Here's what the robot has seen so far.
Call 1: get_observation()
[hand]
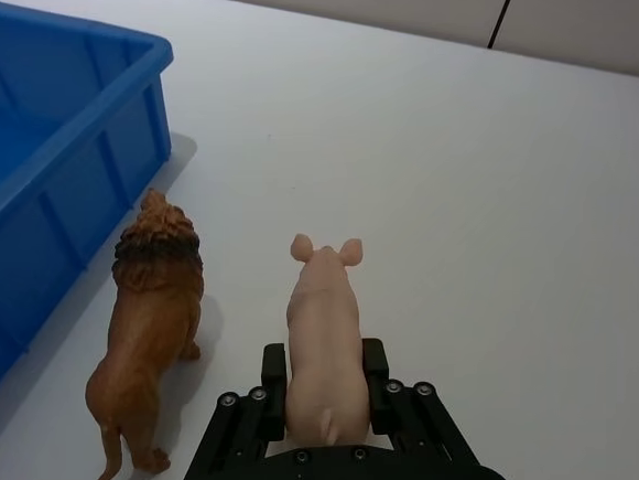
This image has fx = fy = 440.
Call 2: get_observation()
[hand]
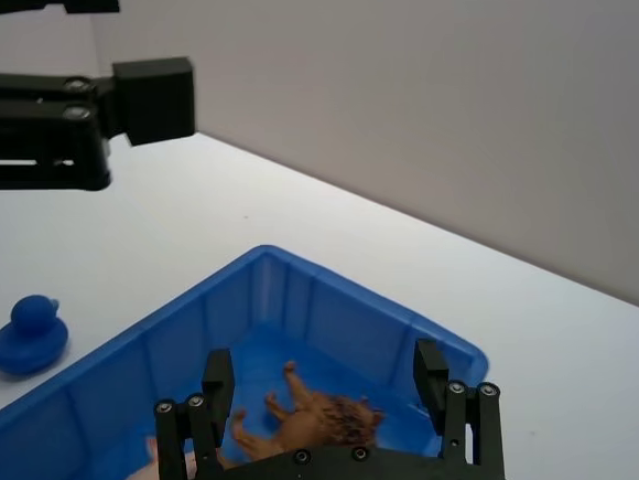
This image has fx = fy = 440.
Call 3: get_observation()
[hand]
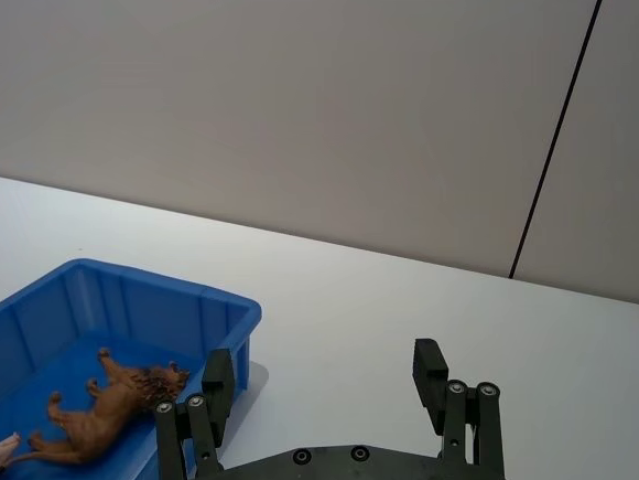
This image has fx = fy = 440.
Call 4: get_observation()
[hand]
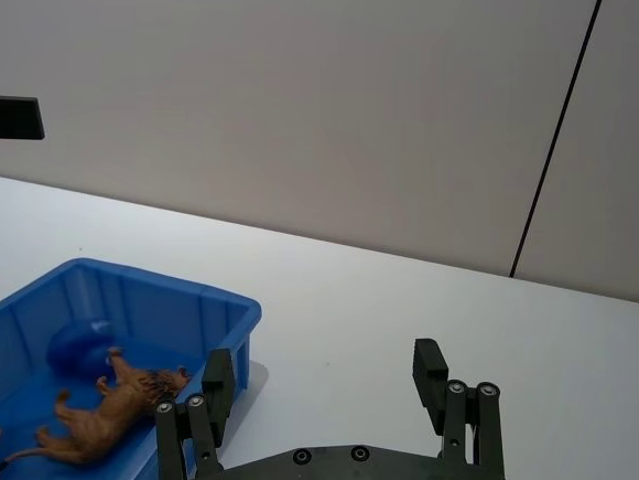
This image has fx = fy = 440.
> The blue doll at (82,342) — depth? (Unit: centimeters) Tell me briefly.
About 33 cm.
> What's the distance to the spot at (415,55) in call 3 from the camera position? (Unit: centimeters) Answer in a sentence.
I'd estimate 46 cm.
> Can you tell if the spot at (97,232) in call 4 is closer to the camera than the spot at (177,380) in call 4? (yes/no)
No
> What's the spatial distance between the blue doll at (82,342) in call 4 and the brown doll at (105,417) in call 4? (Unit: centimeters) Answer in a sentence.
The distance is about 7 cm.
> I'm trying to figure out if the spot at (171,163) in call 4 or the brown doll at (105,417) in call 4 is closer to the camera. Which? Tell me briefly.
The brown doll at (105,417) in call 4.
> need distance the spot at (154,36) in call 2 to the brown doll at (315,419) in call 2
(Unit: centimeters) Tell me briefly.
Estimated: 63 cm.
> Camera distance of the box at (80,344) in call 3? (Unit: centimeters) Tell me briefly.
Somewhere near 37 cm.
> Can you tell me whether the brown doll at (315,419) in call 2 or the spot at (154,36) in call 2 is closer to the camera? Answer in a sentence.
I'd say the brown doll at (315,419) in call 2.
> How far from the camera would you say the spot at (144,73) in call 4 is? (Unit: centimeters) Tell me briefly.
Roughly 56 cm from the viewpoint.
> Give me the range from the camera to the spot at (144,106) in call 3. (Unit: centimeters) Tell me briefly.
58 cm from the camera.
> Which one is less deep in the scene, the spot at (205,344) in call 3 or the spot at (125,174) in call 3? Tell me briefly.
Looks like the spot at (205,344) in call 3.
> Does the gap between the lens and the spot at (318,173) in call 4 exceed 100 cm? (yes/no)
No
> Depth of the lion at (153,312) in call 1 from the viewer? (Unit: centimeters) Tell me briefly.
15 cm or so.
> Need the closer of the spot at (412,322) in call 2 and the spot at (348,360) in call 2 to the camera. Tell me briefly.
the spot at (412,322) in call 2
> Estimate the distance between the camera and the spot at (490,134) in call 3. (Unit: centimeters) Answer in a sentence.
That's 47 cm.
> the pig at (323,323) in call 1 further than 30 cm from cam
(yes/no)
No
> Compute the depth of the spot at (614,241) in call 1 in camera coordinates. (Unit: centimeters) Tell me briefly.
Close to 27 cm.
